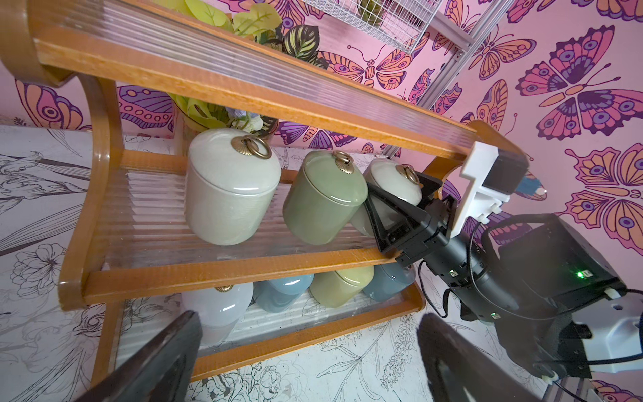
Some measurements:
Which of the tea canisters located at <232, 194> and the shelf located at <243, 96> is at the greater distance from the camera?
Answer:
the tea canisters
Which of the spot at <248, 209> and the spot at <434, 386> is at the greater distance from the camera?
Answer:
the spot at <248, 209>
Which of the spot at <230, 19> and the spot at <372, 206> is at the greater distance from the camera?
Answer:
the spot at <230, 19>
